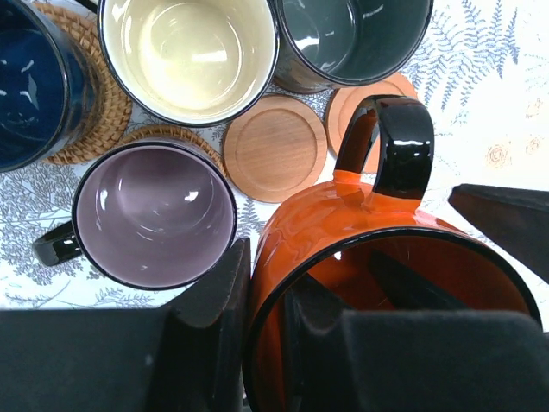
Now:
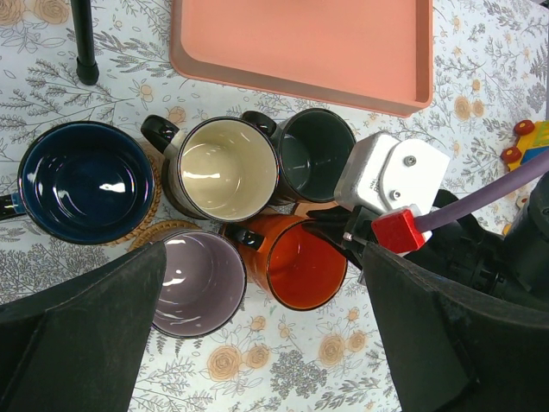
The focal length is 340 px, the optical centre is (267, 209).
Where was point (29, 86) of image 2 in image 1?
out of view
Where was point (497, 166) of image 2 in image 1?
out of view
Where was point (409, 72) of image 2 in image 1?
out of view
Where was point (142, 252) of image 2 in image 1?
on the gripper
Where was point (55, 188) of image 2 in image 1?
out of view
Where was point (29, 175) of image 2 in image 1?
out of view
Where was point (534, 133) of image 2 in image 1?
out of view
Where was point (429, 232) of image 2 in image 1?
out of view
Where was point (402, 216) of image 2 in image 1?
moved
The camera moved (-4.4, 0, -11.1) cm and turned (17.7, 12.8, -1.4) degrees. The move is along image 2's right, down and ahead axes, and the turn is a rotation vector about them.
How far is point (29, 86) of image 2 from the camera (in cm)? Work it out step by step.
Same point in image 1: out of view, so can't triangulate
Estimated depth ≈ 30.3 cm
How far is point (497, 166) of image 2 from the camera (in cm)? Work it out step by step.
Same point in image 1: out of view, so can't triangulate
Estimated depth ≈ 58.8 cm
